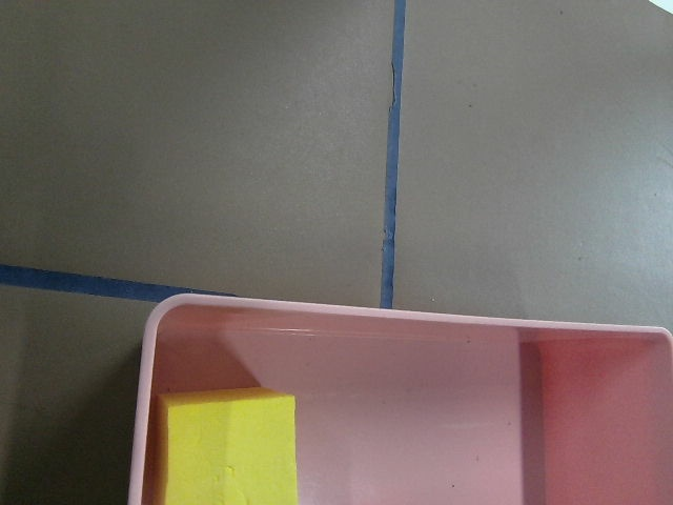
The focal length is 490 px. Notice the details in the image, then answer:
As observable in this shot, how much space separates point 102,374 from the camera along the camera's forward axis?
26.0 cm

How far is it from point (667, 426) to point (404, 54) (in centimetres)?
32.4

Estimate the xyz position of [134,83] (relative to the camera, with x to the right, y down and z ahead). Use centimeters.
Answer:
(-12.1, -10.3, 29.2)

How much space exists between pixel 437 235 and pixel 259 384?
0.577 feet

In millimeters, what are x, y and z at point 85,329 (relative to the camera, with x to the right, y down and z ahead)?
(-134, 40, 260)

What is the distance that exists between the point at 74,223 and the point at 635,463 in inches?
15.21

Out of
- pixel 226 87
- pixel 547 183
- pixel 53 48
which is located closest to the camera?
pixel 53 48

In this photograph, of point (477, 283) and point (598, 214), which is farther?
point (598, 214)

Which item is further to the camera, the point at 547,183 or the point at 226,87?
the point at 547,183

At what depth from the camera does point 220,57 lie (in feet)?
1.049

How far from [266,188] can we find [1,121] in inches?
5.84

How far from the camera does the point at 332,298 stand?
329 mm

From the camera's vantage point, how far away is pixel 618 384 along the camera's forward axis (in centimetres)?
34.7

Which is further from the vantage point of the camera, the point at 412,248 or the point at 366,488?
the point at 412,248

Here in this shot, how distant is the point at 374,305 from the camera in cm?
34.2

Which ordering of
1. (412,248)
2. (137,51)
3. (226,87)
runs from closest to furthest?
(137,51) → (226,87) → (412,248)

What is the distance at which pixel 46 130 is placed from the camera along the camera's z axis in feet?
0.877

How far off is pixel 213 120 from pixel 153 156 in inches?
1.81

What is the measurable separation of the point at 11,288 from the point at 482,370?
312 millimetres

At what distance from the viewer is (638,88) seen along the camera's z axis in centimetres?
53.1

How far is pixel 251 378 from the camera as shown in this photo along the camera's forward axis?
11.59 inches

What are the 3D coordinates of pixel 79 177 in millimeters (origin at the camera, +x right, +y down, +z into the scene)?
(-143, -43, 271)

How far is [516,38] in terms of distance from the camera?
0.454 meters
